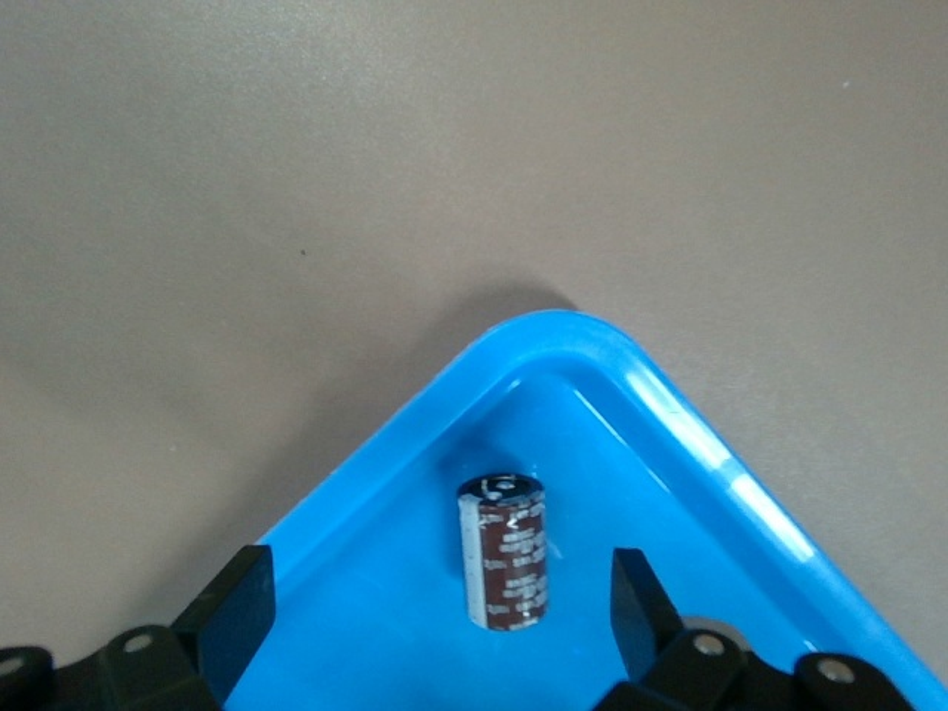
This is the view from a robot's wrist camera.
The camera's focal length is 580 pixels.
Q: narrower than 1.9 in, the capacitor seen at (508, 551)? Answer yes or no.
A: yes
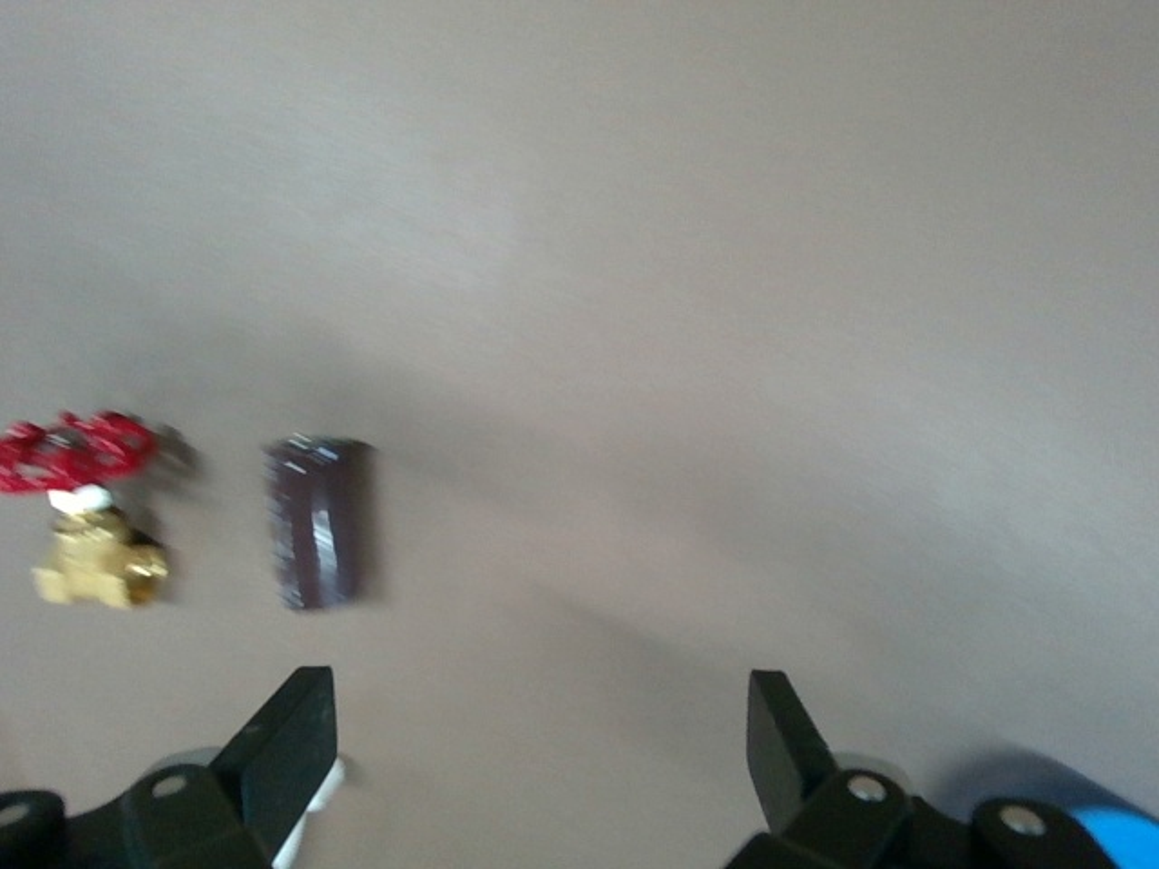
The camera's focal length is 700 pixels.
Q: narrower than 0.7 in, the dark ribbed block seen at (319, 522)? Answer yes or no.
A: no
